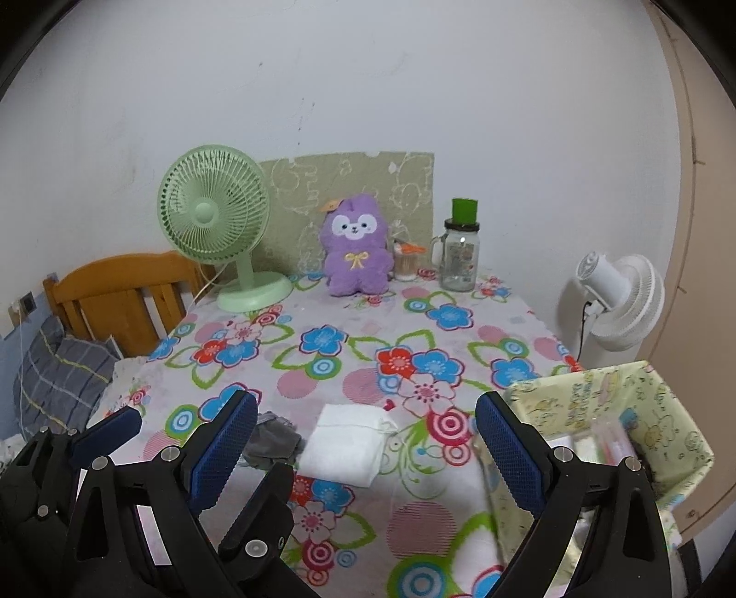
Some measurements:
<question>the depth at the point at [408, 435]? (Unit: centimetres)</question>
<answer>about 27.3 centimetres</answer>
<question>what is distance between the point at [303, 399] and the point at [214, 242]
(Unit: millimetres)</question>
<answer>about 304 millimetres</answer>
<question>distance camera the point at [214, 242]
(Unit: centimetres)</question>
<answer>about 42.0 centimetres</answer>
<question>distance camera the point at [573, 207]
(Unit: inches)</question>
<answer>about 23.5 inches</answer>
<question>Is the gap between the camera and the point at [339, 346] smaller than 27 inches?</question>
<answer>yes</answer>
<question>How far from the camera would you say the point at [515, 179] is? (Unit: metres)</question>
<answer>about 0.575 metres</answer>
